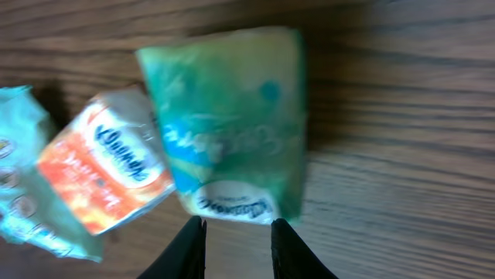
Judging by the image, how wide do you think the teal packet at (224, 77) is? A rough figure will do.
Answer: about 5 cm
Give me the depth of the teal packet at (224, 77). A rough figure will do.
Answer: about 8 cm
